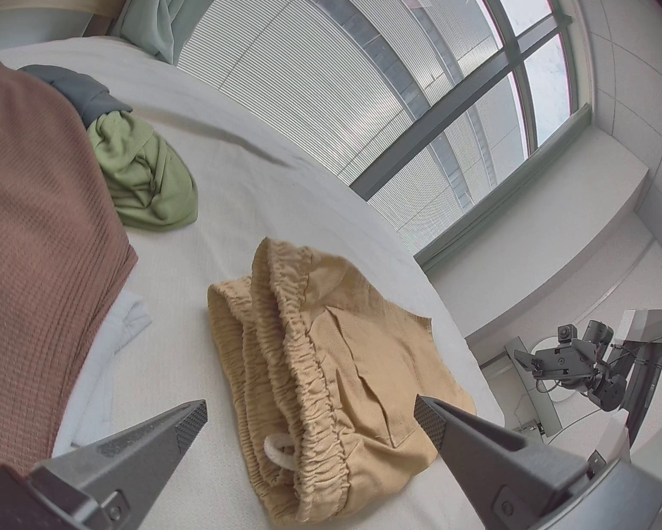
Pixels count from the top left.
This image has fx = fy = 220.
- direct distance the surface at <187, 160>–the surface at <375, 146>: 135.0cm
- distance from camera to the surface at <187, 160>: 23.5cm
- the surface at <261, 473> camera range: 8.5cm
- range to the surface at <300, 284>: 13.5cm
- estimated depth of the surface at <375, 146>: 134.3cm
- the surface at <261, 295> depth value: 11.5cm
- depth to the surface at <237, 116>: 57.7cm
